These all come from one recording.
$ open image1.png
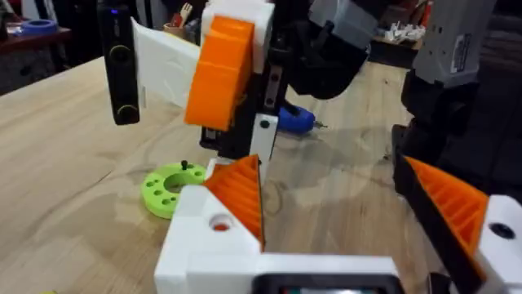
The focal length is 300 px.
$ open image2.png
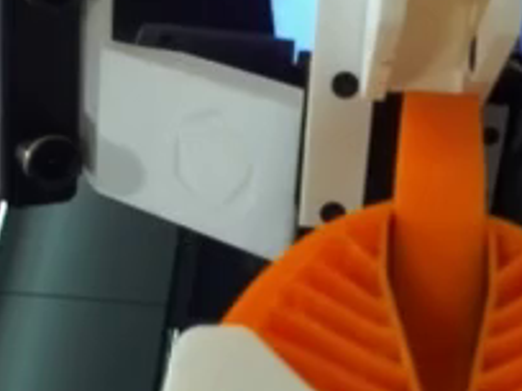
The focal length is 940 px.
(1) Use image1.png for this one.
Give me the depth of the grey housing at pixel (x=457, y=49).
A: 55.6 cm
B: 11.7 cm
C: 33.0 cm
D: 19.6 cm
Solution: C
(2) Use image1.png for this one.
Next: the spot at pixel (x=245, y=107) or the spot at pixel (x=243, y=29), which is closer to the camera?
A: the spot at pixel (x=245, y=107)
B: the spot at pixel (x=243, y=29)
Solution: B
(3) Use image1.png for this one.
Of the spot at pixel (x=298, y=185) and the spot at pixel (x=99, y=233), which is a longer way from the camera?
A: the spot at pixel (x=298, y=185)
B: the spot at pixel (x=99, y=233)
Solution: A
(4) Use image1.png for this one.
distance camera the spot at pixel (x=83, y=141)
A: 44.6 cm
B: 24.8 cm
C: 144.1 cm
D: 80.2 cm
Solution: A
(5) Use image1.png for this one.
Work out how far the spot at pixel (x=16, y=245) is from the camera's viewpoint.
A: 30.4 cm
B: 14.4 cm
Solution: A
